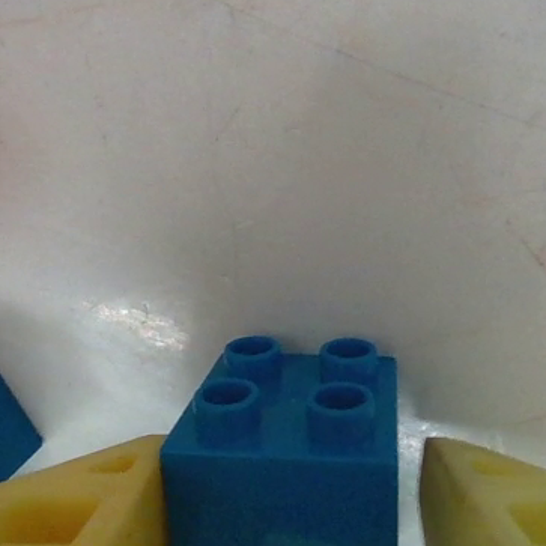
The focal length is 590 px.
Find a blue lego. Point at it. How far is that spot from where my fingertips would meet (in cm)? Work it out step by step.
Where the fingertips would meet: pixel (303, 465), depth ≈ 9.4 cm
Blue lego: pixel (279, 458), depth ≈ 7.6 cm
Ahead = object depth − fingertip depth = 7.6 − 9.4 = -1.8 cm
Right of the fingertips ≈ -0.3 cm
Down from the fingertips ≈ -0.7 cm
Distance = √(ahead² + right² + down²) = √((-1.8)² + (-0.3)² + (-0.7)²) = 2.0 cm
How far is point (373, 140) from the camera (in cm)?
9.4
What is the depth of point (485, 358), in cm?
10.0
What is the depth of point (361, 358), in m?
0.093
